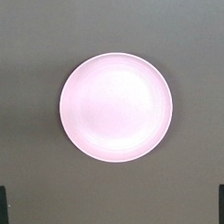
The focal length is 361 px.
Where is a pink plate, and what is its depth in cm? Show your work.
Location: (116, 107)
Edge pixels: (59, 107), (172, 107)
Apparent size = 172 - 59 = 113 px
Real size ≈ 19.8 cm
Distance from the camera = focal length · real size / apparent size = 361 · 19.8 / 113 = 63.3 cm
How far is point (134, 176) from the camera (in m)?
0.672
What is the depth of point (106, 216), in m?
0.680
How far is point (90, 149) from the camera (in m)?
0.644
